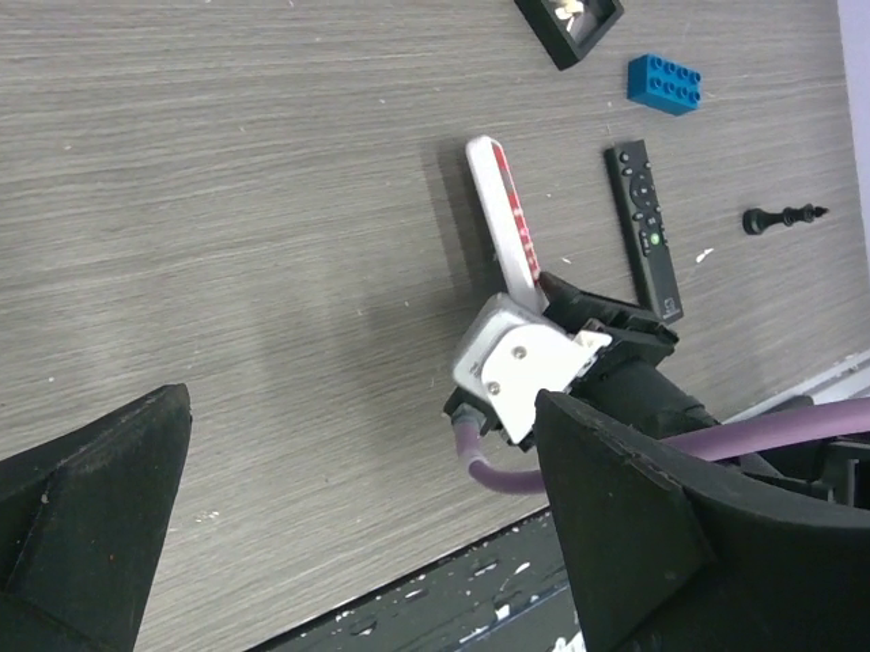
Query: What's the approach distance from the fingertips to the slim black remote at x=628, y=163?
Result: Close to 31.3cm.
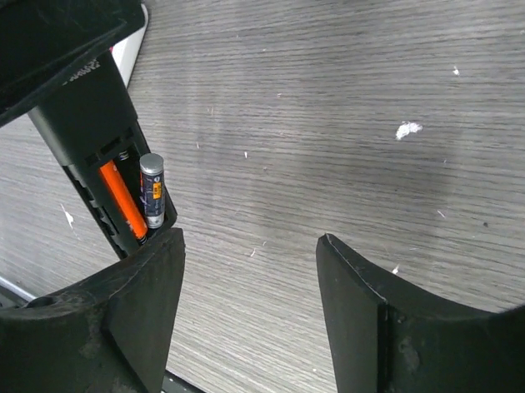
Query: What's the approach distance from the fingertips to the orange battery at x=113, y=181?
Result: Close to 1.9cm.
